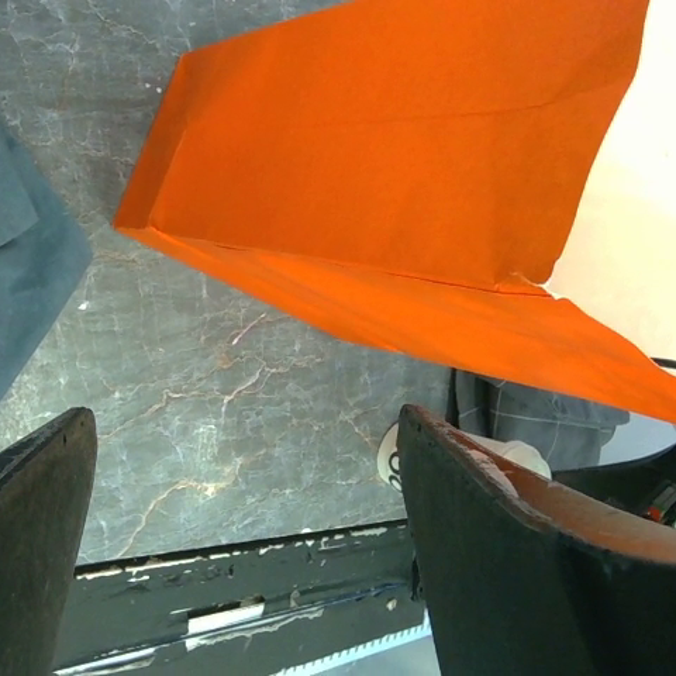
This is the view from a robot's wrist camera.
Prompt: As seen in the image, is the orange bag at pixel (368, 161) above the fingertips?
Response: yes

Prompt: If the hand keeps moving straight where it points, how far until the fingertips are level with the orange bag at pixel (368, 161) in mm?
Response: 97

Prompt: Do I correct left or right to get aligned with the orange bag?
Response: right

